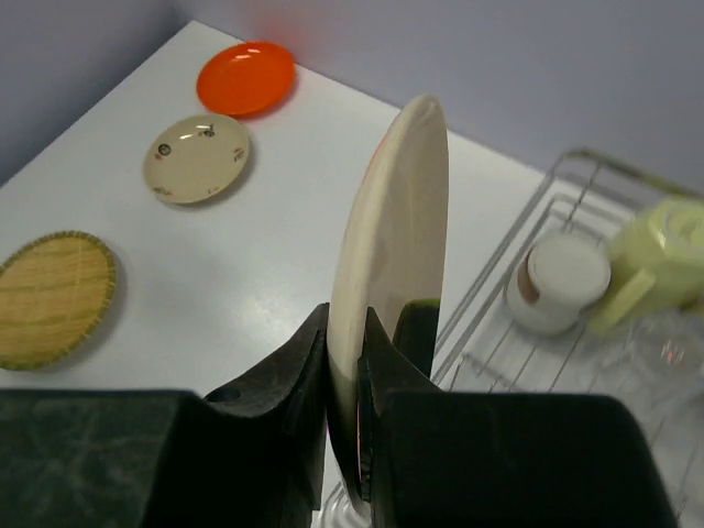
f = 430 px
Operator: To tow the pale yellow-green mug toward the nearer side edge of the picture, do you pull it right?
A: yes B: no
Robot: A
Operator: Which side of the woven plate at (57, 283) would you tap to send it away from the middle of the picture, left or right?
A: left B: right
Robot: B
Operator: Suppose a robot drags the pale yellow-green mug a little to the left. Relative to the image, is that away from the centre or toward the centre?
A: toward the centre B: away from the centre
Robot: A
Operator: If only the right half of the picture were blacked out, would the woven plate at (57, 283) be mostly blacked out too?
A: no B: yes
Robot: A
